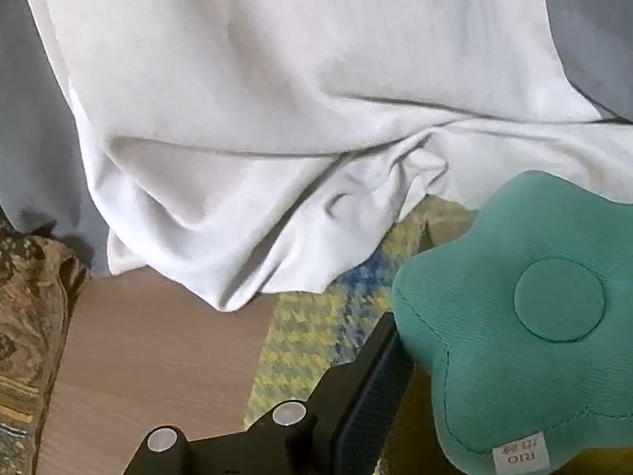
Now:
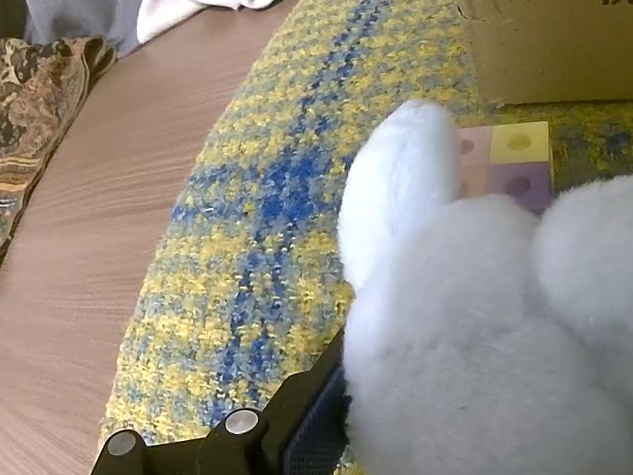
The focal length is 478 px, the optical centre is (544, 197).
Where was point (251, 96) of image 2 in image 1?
hidden
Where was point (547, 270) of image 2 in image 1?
out of view
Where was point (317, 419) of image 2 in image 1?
on the gripper
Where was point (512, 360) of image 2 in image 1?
out of view
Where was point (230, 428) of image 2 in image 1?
on the gripper
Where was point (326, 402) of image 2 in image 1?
on the gripper
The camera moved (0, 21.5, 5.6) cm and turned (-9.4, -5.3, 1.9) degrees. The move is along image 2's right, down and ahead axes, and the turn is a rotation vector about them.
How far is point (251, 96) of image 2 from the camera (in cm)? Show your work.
Same point in image 1: hidden, so can't triangulate
Depth: about 24.1 cm
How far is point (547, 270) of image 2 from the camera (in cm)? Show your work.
Same point in image 1: out of view, so can't triangulate
Depth: about 7.9 cm
